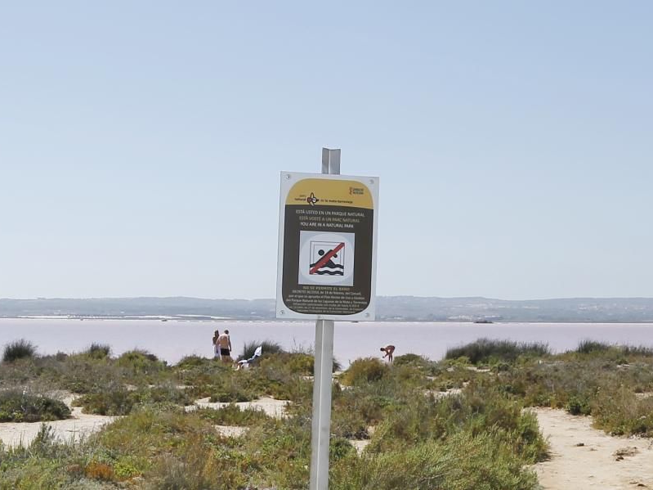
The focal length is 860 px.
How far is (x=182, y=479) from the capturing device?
27.6ft

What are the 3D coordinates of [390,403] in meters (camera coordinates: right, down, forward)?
(1.15, 2.87, 15.67)

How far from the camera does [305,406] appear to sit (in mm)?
13855

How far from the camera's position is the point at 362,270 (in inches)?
259

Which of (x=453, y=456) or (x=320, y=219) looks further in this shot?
(x=453, y=456)

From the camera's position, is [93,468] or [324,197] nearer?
[324,197]

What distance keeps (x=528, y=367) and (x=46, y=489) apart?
19.3 m

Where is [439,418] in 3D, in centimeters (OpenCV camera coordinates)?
(158, 243, 1215)

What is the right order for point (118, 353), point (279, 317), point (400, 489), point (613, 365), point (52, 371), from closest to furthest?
1. point (279, 317)
2. point (400, 489)
3. point (52, 371)
4. point (613, 365)
5. point (118, 353)

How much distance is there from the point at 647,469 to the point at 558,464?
1146 millimetres

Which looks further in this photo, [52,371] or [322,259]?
[52,371]

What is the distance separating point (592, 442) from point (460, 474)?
18.6 ft

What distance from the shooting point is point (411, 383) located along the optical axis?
21244 mm

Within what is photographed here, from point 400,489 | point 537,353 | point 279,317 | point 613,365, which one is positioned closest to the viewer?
point 279,317

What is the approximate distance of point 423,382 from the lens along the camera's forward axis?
22489 millimetres

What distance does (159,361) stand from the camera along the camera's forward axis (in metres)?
28.6

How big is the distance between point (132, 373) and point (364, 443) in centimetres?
1286

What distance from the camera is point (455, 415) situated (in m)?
12.6

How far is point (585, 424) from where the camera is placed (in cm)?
1562

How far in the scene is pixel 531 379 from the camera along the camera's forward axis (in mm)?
21158

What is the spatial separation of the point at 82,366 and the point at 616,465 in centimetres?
1634

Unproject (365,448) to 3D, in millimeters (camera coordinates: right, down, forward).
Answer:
(449, 2330, 9912)

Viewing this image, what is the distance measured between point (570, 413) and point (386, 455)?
949 centimetres
